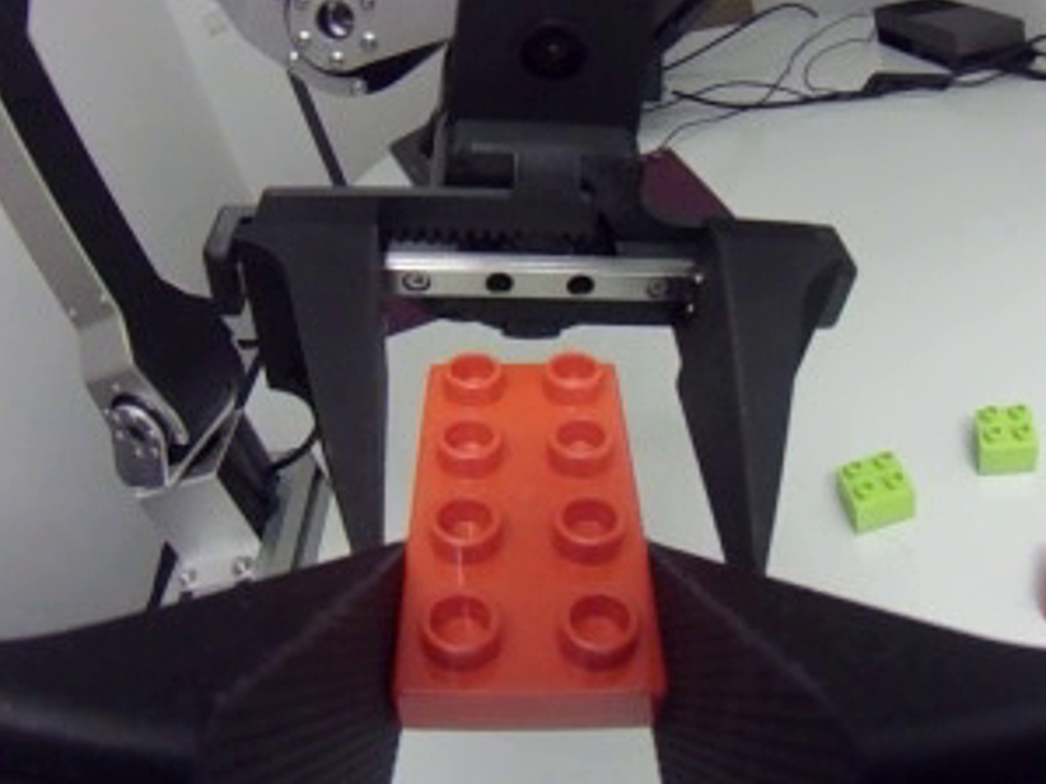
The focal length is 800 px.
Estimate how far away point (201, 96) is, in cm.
256.8
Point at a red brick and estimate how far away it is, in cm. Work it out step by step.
Pixel: (526, 533)
Edges: (407, 540), (645, 540)
Span in pixels = 645 − 407 = 238 px
Actual span ≈ 3.1 cm
Depth = focal length × actual span ÷ span in pixels = 800 × 3.1 ÷ 238 = 10.4 cm
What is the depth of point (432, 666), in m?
0.09
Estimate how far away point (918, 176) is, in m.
0.66
